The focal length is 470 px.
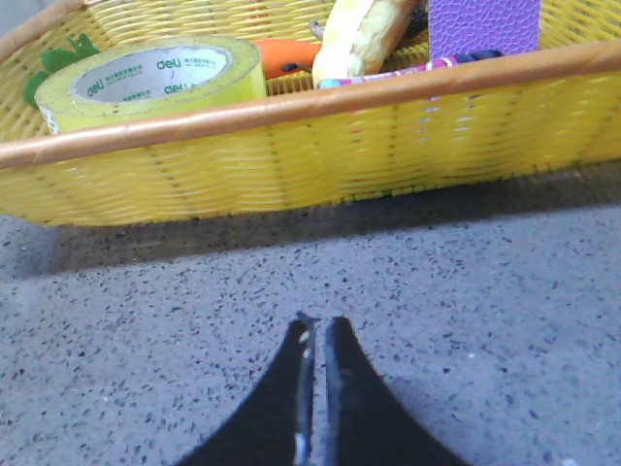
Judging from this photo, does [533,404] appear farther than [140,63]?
No

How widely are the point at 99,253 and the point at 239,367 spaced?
0.10 m

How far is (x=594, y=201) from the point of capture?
212 millimetres

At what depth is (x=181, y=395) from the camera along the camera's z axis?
15.9 centimetres

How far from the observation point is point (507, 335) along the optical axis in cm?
16.3

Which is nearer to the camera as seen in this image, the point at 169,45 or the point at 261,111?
the point at 261,111

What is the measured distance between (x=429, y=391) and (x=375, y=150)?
9.0cm

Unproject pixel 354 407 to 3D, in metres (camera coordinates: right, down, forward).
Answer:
(0.007, 0.030, 0.077)

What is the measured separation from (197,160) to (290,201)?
50 millimetres

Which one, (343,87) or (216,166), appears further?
(216,166)

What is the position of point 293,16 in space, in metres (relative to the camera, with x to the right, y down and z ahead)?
(-0.017, -0.170, 0.392)

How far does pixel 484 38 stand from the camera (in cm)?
28.0

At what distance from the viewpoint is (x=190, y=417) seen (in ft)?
0.50

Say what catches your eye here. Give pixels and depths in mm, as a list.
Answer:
- purple block (483, 24): 275 mm
- orange carrot (286, 56): 321 mm
- yellow basket (320, 146): 179 mm

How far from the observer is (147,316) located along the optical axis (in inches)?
7.42

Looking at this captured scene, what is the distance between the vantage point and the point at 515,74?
157mm

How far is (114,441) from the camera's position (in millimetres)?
149

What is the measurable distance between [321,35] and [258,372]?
26.0 centimetres
